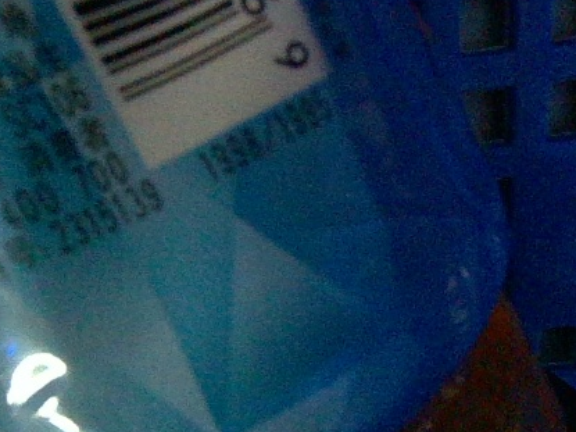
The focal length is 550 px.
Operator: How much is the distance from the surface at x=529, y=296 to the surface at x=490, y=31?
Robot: 4.2 centimeters.
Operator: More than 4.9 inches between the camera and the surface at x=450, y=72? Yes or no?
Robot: No.
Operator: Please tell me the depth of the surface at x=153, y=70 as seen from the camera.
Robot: 5.4 centimeters.
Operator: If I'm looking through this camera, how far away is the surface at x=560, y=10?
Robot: 7.7 centimeters.
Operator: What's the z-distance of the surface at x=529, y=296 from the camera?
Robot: 9.0 centimeters.
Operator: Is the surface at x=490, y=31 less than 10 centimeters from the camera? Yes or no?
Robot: Yes.
